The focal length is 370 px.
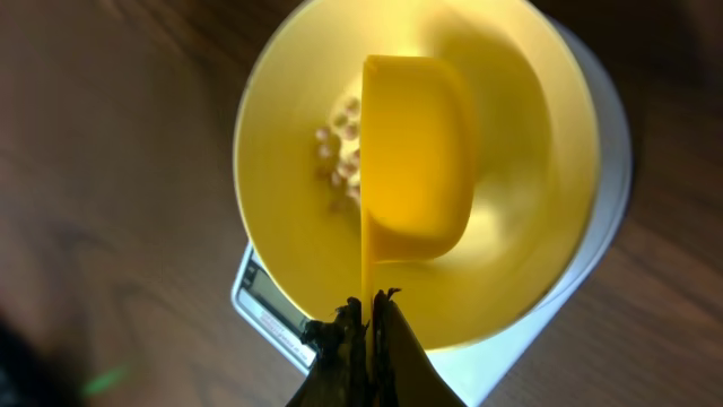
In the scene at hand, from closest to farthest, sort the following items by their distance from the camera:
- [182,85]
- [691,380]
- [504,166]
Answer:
[504,166] → [691,380] → [182,85]

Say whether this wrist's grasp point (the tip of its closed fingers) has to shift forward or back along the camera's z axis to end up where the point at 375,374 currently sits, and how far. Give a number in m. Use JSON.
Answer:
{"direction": "back", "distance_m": 0.030}

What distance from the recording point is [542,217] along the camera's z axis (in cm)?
11.4

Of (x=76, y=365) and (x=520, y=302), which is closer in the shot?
(x=520, y=302)

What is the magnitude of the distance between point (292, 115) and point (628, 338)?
0.175m

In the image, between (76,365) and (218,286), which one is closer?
(218,286)

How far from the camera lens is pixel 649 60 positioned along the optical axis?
14.8cm

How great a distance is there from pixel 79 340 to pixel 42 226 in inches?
4.81

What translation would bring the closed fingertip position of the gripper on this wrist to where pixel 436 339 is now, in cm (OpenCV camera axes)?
(2.4, 0.8, 1.7)

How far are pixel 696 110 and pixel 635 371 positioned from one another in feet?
0.369

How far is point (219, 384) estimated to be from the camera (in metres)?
0.277

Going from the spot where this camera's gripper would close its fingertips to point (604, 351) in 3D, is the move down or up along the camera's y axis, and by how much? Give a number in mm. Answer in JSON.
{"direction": "down", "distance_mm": 33}

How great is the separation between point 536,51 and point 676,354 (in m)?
0.148

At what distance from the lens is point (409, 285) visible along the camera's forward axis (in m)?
0.140

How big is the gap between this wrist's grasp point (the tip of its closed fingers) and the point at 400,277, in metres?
0.053

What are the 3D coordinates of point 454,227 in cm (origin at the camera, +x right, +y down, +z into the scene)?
(2.7, 0.7, 10.2)

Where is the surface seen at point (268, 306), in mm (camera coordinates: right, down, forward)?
(-55, 65, 227)

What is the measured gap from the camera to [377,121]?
9.9 centimetres

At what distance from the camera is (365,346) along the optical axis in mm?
75

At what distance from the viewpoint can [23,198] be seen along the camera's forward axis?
0.383 metres

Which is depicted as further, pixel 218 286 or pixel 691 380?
pixel 218 286

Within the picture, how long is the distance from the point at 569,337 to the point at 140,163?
315 mm

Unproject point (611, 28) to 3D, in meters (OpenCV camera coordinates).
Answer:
(0.107, -0.073, 0.152)

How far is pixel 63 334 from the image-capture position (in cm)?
37.2

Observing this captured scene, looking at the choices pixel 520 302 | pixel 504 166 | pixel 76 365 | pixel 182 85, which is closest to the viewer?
pixel 520 302

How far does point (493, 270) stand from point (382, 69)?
0.076 metres

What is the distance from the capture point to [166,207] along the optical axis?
0.285 m
